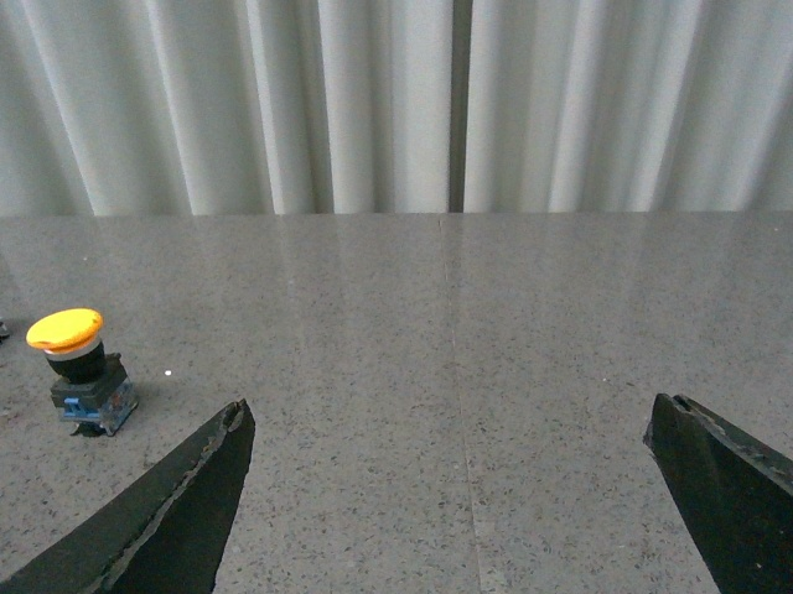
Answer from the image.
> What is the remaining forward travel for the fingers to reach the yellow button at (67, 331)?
16.3 cm
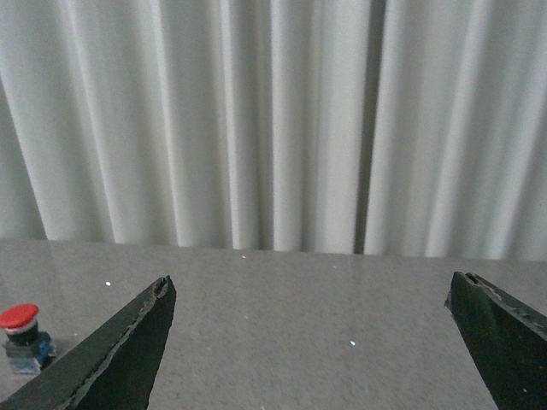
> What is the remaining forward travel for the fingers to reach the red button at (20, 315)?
18.9 cm
